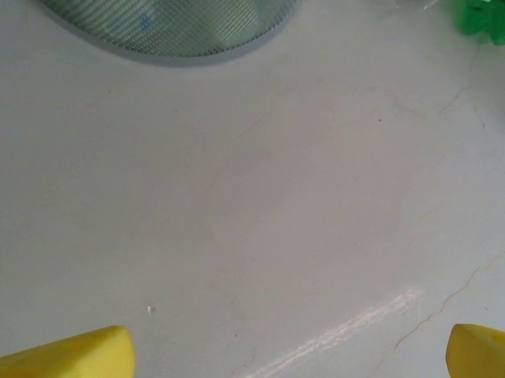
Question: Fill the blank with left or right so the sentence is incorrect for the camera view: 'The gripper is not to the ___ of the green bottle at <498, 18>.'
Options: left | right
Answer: left

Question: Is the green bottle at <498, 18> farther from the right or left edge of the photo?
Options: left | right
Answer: left

